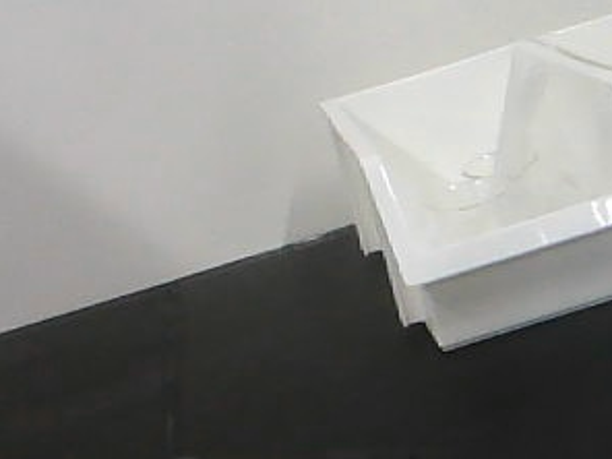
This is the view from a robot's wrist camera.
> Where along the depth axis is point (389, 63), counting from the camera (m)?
approx. 0.788 m
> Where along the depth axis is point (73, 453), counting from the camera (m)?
approx. 0.575 m
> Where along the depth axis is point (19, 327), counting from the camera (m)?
approx. 0.804 m
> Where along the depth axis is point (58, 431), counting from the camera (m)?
approx. 0.610 m
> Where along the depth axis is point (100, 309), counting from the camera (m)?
approx. 0.789 m
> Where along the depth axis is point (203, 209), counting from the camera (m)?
approx. 0.803 m
